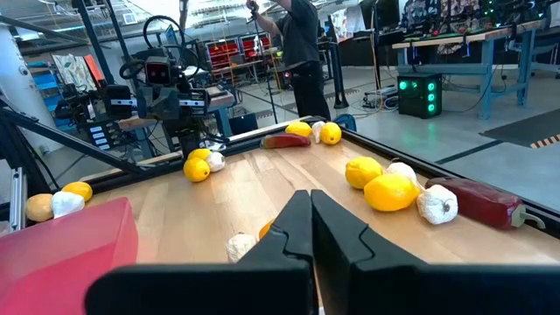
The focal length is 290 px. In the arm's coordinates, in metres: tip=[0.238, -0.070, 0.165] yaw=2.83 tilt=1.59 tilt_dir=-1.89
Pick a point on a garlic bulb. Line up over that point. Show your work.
Garlic bulb: pixel (436, 200)
Going straight down, the gripper lands: below the image
Error right in the image ~ 0.154 m
Error up in the image ~ 0.205 m
Image right, in the arm's axes = (cos(yaw), sin(yaw)) = (cos(2.83), sin(2.83)) = (-0.952, 0.307)
Image up, in the arm's axes = (-sin(yaw), cos(yaw)) = (-0.307, -0.952)
Move = error right * image right + error up * image up = 0.154 * (-0.952, 0.307) + 0.205 * (-0.307, -0.952) = (-0.210, -0.148) m
Target = tip + move = (0.238, -0.070) + (-0.210, -0.148) = (0.028, -0.218) m
Length of the move = sqrt((-0.210)**2 + (-0.148)**2) = 0.257 m
Lined up before the move (within 0.02 m)? 0.257 >= 0.02, so no
